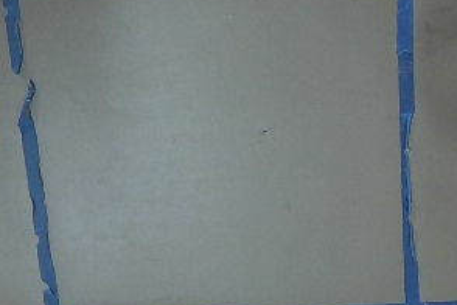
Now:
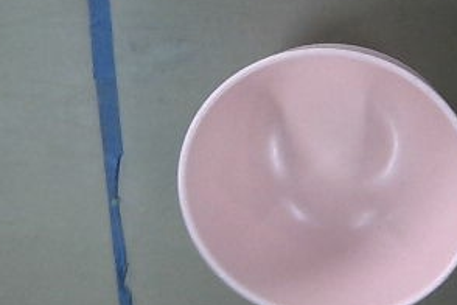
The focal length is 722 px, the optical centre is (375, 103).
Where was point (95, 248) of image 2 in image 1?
[387, 191]
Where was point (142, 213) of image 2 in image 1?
[425, 159]
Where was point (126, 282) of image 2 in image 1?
[409, 218]
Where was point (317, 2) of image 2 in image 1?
out of view
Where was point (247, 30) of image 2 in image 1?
out of view
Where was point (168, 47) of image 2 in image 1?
[453, 25]
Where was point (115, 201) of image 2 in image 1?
[406, 150]
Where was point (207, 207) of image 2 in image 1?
out of view
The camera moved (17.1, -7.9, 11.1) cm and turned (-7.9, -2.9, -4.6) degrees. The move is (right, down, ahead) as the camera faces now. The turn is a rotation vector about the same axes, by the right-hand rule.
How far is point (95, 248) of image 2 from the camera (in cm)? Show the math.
In image 1: (387, 191)
Lens distortion: small
Corrected for the turn = (387, 191) rotated by (7.9, 2.9, 4.6) degrees = (420, 93)
Shift in x = 420 − 95 = 325 px
Pixels from centre = 420 − 375 = 45 px
Depth = (focal length × move right − pixels from centre × move ahead) / shift = (722 × 17.1 − 45 × 11.1) / 325 = (12346.2 − 499.5) / 325 = 11846.7 / 325 = 36.5 cm
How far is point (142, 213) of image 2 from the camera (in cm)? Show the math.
In image 1: (425, 159)
Lens distortion: small
Corrected for the turn = (425, 159) rotated by (7.9, 2.9, 4.6) degrees = (461, 65)
Shift in x = 461 − 142 = 319 px
Pixels from centre = 461 − 375 = 86 px
Depth = (focal length × move right − pixels from centre × move ahead) / shift = (722 × 17.1 − 86 × 11.1) / 319 = (12346.2 − 954.6) / 319 = 11391.6 / 319 = 35.7 cm
